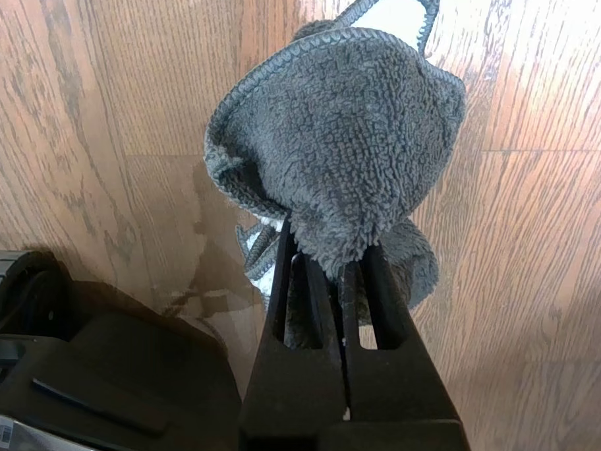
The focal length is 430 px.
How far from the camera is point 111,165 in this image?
1.498 ft

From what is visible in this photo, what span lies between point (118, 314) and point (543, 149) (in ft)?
1.782

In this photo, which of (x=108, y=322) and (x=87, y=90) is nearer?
(x=87, y=90)

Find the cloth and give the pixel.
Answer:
(337,158)

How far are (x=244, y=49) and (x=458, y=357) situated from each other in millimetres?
488

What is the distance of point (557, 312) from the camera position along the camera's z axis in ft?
1.834

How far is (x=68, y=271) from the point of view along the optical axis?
0.522 m

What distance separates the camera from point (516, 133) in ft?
1.465

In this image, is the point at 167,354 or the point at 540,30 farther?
the point at 167,354

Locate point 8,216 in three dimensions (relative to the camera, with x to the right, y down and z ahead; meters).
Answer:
(-0.342, -0.011, 0.486)

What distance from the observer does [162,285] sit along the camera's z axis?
0.532m

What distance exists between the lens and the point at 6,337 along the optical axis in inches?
13.87

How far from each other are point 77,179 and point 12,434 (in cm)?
26.9

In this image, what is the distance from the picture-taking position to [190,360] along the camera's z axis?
0.519 m

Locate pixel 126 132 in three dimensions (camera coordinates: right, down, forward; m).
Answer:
(-0.182, -0.097, 0.439)

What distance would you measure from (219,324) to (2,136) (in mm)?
328

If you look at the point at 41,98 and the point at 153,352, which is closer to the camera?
the point at 41,98

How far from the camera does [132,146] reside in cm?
44.6
